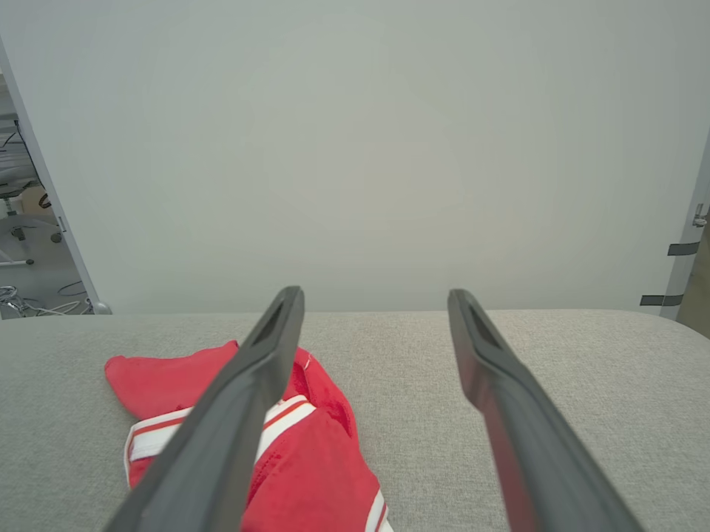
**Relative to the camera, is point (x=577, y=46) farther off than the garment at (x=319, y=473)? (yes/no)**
yes

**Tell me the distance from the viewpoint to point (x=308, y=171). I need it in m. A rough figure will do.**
about 0.63 m

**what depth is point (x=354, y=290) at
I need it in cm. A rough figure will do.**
about 70 cm

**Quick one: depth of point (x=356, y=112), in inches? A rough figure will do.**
about 22 in

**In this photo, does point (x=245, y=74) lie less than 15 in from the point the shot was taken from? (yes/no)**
no

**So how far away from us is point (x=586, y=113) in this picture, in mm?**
about 503 mm

